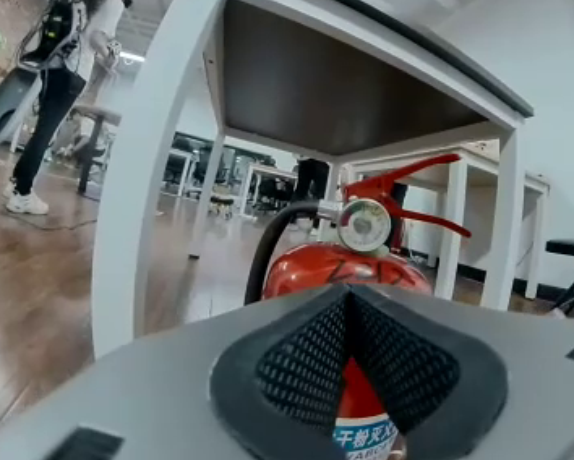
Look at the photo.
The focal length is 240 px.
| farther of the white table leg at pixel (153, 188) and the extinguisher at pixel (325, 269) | The white table leg. |
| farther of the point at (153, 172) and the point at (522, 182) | The point at (522, 182). |
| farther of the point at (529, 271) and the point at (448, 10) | The point at (448, 10). |
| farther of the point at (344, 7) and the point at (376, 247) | The point at (344, 7). |
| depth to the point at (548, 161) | 101.0 centimeters. |
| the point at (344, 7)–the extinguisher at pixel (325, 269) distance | 37.8 centimeters. |
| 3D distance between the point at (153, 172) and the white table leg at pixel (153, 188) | 2.2 centimeters. |
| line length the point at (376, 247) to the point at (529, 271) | 178.4 centimeters. |
